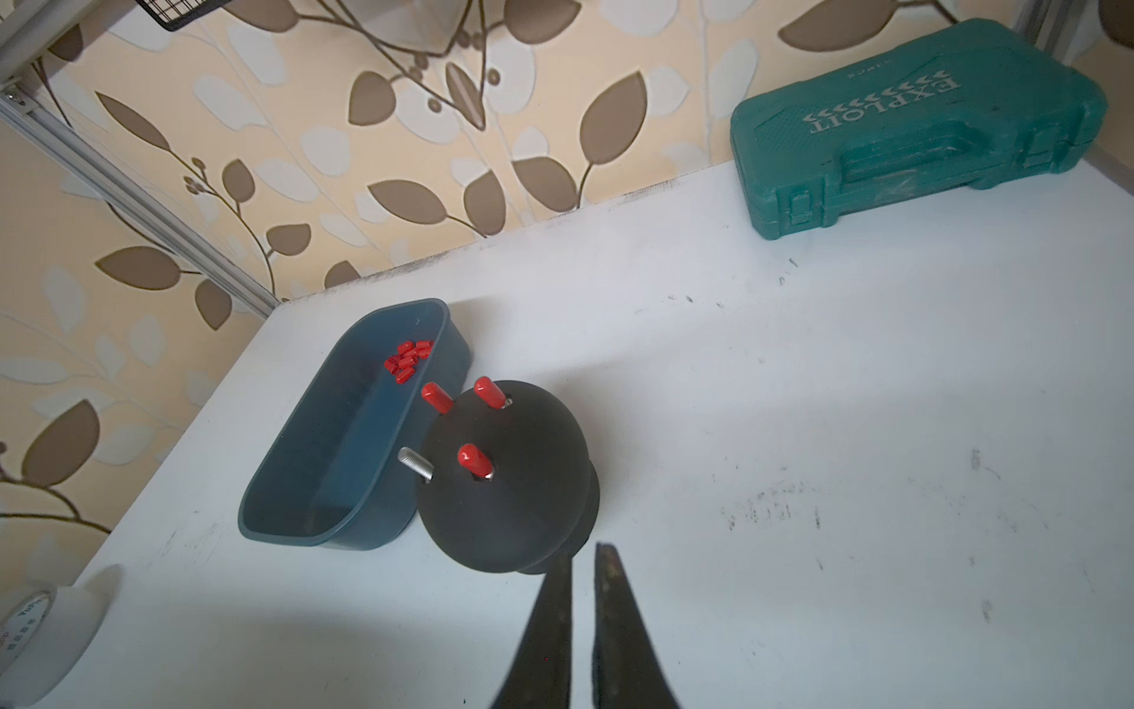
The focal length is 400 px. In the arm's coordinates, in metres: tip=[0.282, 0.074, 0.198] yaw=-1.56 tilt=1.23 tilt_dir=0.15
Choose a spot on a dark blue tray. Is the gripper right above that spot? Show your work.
Dark blue tray: at (328, 493)
Where the gripper would land: (705, 671)
Error right in the image: about -0.368 m
Error up in the image: about 0.154 m
Image right, in the arm's axes = (cos(yaw), sin(yaw)) = (cos(-1.56), sin(-1.56)) = (0.011, -1.000)
Image up, in the arm's axes = (-sin(yaw), cos(yaw)) = (1.000, 0.011)
Move = error right * image right + error up * image up = -0.368 * (0.011, -1.000) + 0.154 * (1.000, 0.011) = (0.150, 0.370) m
Goal = tip + move = (0.282, 0.074) + (0.150, 0.370) = (0.432, 0.444) m
Length of the move = sqrt(0.150^2 + 0.370^2) = 0.399 m
Lined up (within 0.02 m)? 0.399 >= 0.02, so no
